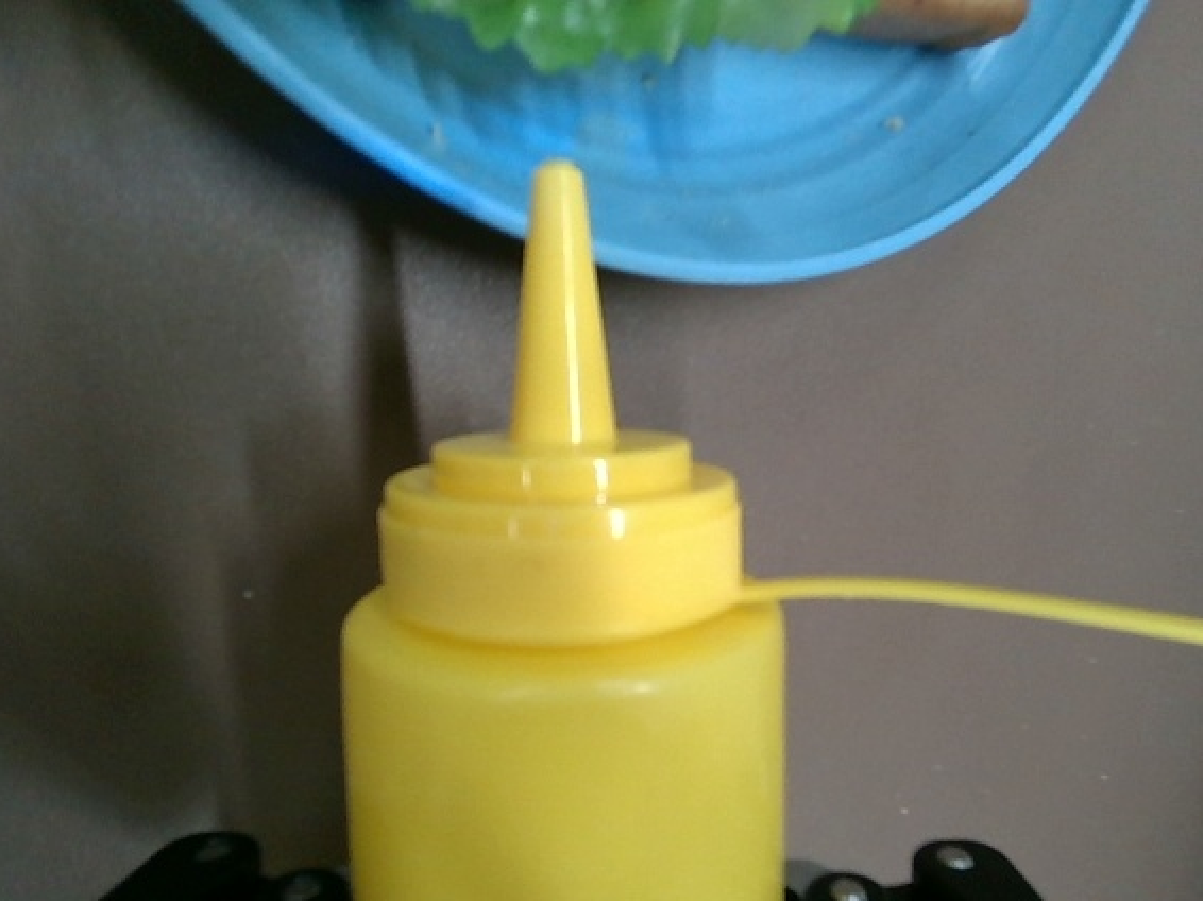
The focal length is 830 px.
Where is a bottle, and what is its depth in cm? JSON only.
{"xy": [562, 674], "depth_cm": 8.1}
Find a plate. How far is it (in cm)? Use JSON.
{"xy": [740, 164], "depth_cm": 14.0}
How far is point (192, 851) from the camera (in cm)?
10.0
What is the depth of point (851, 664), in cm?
20.3
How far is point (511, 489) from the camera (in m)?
0.086
